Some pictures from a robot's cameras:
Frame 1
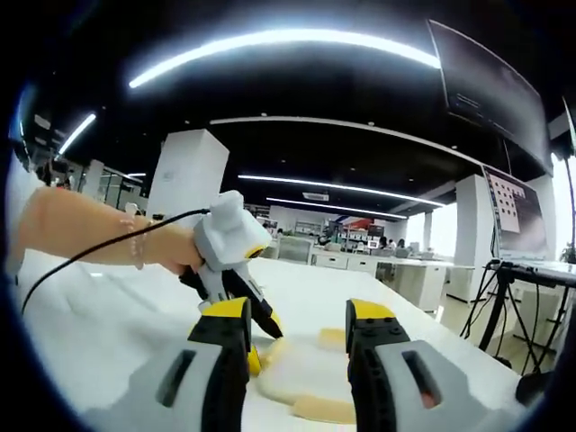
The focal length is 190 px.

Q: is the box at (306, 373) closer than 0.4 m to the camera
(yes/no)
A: yes
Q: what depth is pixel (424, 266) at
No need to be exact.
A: 2.3 m
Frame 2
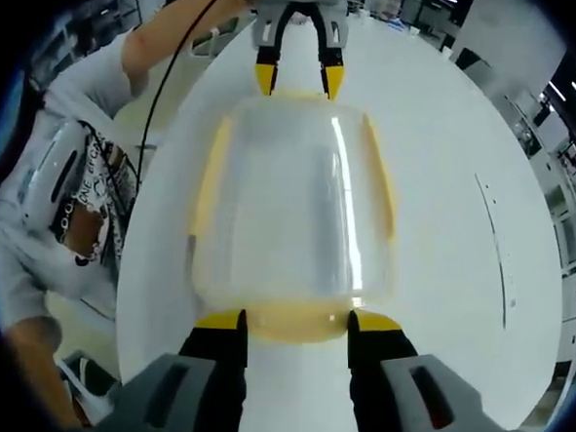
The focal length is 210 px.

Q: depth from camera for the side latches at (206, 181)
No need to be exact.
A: 0.2 m
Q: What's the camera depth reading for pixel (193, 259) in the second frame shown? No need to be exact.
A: 0.2 m
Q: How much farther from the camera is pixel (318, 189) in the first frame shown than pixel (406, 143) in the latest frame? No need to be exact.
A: 4.7 m
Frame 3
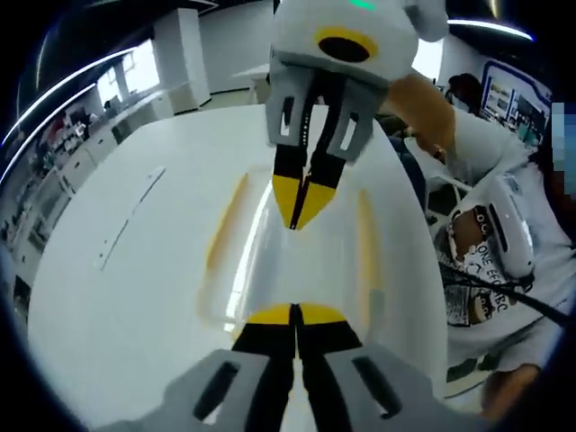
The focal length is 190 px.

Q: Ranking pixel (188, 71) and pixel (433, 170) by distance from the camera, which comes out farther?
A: pixel (188, 71)
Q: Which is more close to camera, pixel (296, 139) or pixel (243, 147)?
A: pixel (296, 139)
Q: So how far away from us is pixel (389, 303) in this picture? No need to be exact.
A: 0.2 m
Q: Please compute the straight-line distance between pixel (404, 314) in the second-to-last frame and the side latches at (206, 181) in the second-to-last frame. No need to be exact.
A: 0.3 m
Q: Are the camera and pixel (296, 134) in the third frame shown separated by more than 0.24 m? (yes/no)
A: no
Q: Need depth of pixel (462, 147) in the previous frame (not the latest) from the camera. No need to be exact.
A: 0.3 m
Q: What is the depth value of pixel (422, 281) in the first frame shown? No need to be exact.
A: 2.3 m
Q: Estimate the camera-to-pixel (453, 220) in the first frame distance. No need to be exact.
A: 3.9 m
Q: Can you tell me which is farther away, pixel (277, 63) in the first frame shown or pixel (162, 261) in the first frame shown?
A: pixel (277, 63) in the first frame shown
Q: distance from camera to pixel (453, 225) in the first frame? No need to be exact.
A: 3.9 m
